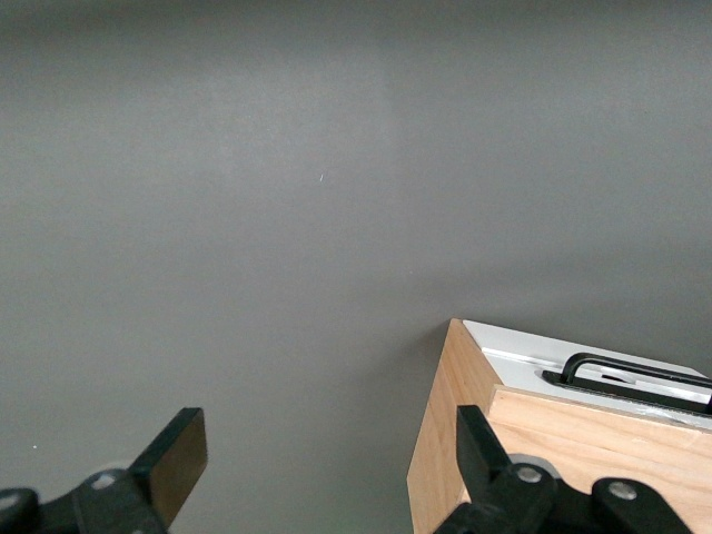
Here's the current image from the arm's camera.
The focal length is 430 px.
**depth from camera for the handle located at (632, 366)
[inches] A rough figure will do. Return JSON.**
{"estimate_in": 17}

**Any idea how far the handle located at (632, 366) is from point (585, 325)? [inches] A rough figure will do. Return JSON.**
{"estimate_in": 6}

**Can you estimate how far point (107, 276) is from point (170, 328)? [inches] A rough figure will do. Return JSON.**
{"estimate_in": 4}

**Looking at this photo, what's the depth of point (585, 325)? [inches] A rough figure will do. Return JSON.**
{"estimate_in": 23}

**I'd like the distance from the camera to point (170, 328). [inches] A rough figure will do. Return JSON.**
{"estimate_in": 23}

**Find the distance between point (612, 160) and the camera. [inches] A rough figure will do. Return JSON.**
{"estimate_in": 21}

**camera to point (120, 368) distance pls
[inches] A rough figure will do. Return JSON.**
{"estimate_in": 24}

